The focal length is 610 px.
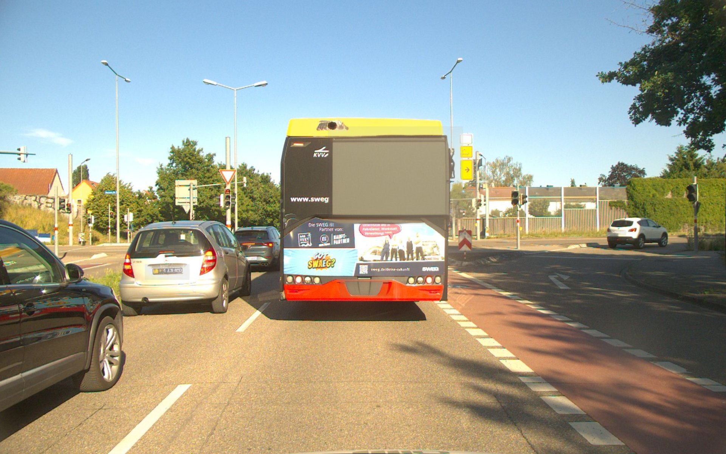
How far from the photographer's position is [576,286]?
1552 centimetres

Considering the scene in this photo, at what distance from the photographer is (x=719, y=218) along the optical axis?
65.4 m

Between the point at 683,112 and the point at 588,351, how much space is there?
9639 mm

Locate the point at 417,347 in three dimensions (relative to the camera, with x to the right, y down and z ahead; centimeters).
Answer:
(61, 149, 771)

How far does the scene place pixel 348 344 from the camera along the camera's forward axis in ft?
25.9

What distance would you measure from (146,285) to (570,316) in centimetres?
714

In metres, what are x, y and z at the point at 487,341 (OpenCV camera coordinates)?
(1.56, 1.49, 8.07)

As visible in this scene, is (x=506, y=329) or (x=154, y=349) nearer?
(x=154, y=349)

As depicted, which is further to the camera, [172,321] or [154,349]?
[172,321]

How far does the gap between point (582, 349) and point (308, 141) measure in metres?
4.62

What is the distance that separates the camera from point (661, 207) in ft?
213

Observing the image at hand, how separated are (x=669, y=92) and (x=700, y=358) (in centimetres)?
932

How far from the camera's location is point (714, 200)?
216 feet

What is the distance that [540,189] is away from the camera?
6539 cm

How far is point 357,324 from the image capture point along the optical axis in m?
9.39

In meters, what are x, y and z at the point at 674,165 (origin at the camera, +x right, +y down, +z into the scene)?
(35.35, -6.31, 70.54)

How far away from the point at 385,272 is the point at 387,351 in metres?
1.77

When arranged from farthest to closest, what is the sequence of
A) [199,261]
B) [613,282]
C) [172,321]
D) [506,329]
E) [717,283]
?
[613,282]
[717,283]
[199,261]
[172,321]
[506,329]

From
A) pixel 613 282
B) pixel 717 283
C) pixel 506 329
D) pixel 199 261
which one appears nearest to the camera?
pixel 506 329

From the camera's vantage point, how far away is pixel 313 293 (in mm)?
9050

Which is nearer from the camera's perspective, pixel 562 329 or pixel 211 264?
pixel 562 329

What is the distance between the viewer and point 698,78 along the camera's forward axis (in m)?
14.4

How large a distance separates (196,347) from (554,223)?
61.7 metres
